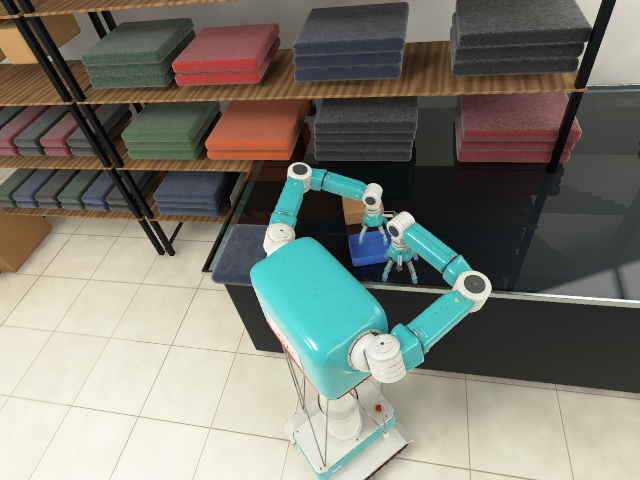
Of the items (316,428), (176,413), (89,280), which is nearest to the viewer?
(316,428)

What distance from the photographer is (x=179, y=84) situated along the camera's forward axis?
211.7 centimetres

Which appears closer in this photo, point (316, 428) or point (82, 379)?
point (316, 428)

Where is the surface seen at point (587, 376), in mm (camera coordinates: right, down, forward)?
(1292, 659, 2014)

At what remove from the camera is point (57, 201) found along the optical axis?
9.948 ft

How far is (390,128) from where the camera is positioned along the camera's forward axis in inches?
80.92

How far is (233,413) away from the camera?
7.617 feet

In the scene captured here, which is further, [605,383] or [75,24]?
[75,24]

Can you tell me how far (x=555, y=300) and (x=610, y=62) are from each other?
2060 millimetres

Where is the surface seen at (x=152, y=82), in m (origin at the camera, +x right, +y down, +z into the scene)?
(-0.858, -0.807, 2.136)

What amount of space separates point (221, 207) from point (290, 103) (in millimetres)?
824

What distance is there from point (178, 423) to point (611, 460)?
2179mm

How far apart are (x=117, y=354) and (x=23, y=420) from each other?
595 millimetres

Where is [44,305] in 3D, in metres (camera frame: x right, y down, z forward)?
(-2.011, 0.478, 3.044)

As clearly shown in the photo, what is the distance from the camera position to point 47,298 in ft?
10.128

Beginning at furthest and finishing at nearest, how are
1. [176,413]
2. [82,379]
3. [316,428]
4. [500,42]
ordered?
[82,379]
[176,413]
[316,428]
[500,42]

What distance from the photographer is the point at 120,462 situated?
2.220 metres

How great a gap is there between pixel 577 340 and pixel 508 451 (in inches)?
25.90

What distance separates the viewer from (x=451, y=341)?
200.6 centimetres

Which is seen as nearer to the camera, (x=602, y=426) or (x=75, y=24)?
(x=602, y=426)

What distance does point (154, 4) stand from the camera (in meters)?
1.809

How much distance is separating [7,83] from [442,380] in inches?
124.44

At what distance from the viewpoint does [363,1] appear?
107.27 inches
